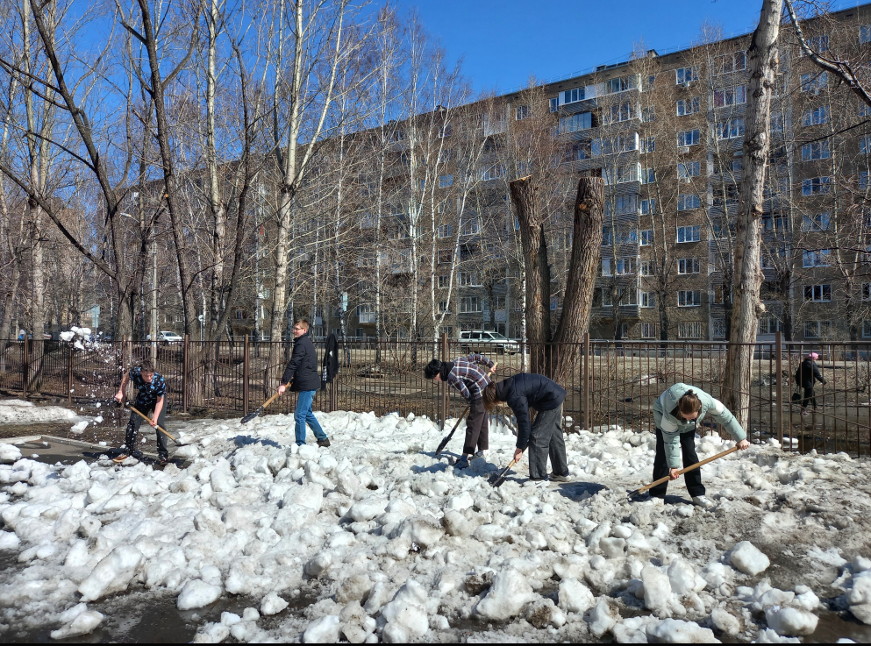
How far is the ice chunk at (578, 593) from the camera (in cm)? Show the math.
Endpoints: (558, 599), (595, 599)
True span ~ 23.4 cm
Span in the image = 595 - 558 = 37 px
Focal length ~ 570 px
Depth = focal length * true span / span in the image = 570 * 23.4 / 37 = 360.5 cm
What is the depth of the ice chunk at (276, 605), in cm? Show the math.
Endpoints: (260, 603), (288, 603)
True span ~ 17.8 cm
Span in the image = 288 - 260 = 28 px
Depth = focal length * true span / span in the image = 570 * 17.8 / 28 = 362.4 cm
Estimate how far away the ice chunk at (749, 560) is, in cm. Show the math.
Endpoints: (734, 545), (764, 570)
True span ~ 27.7 cm
Span in the image = sqrt((764 - 734)**2 + (570 - 545)**2) = 39 px
Depth = focal length * true span / span in the image = 570 * 27.7 / 39 = 404.8 cm
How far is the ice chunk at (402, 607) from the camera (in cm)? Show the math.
Endpoints: (409, 578), (409, 642)
True span ~ 38.3 cm
Span in the image = 642 - 578 = 64 px
Depth = focal length * true span / span in the image = 570 * 38.3 / 64 = 341.1 cm
